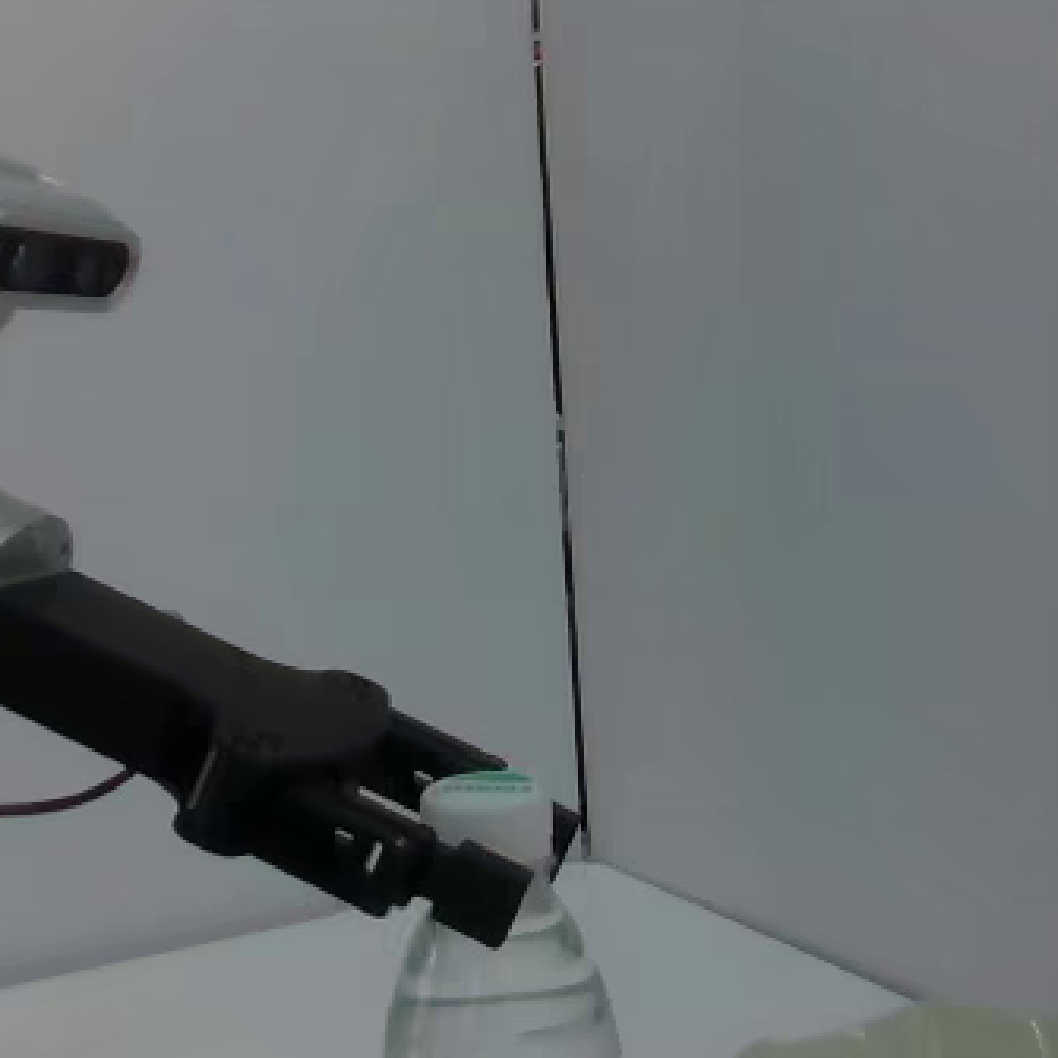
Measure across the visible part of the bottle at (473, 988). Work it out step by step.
Actual size ~ 5.2 cm
Endpoints: (396, 988), (604, 988)
Apparent size = 604 - 396 = 208 px
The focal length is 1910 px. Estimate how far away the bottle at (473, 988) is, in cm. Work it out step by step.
Depth = focal length * actual size / apparent size = 1910 * 5.2 / 208 = 47.8 cm
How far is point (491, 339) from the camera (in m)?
1.01
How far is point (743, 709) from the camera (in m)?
0.90
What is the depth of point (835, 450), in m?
0.82
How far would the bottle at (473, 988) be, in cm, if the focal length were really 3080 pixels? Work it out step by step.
Depth = focal length * actual size / apparent size = 3080 * 5.2 / 208 = 77.0 cm
